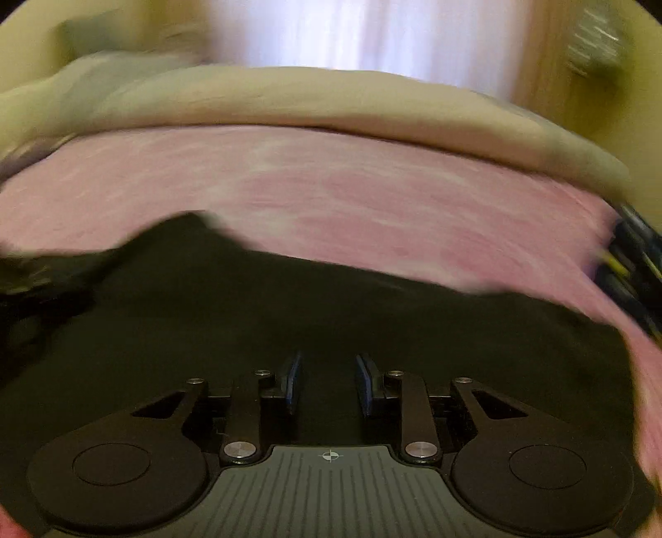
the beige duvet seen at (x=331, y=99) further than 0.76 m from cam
No
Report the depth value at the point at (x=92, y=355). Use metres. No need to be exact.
It's about 0.12 m away.
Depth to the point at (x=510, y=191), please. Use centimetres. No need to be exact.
Approximately 45 cm.
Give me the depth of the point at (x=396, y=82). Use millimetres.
699 mm, roughly.
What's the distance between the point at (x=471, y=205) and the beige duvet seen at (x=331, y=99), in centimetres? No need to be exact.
They're about 38 cm apart.
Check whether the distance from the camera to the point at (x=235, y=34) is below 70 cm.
No
